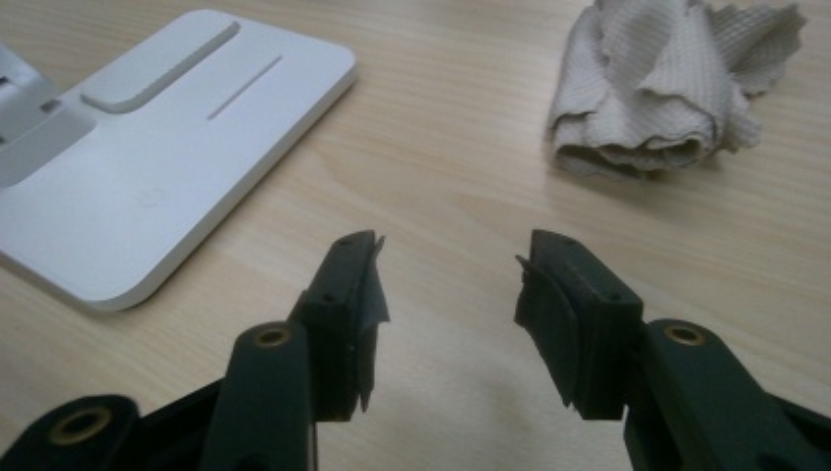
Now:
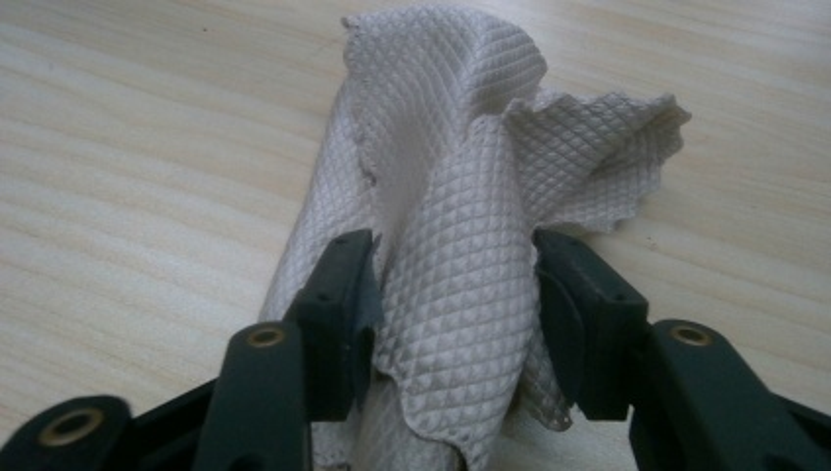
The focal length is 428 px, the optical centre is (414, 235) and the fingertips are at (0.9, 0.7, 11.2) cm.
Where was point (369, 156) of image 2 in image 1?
[604, 47]
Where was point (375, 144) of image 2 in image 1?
[609, 39]
